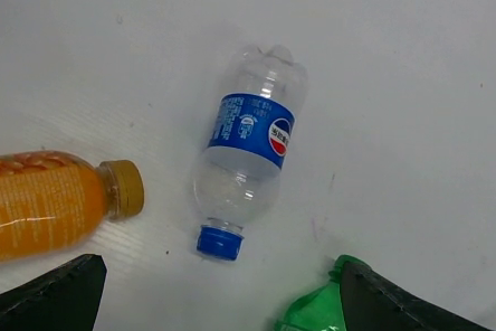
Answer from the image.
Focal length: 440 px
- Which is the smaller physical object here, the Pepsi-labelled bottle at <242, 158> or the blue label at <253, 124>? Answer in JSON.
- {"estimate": "blue label"}
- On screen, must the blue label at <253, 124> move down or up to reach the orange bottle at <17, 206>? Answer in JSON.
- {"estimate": "down"}
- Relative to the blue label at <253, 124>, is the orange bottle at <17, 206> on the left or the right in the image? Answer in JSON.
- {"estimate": "left"}
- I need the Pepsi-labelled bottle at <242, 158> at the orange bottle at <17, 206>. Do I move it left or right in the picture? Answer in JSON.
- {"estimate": "left"}
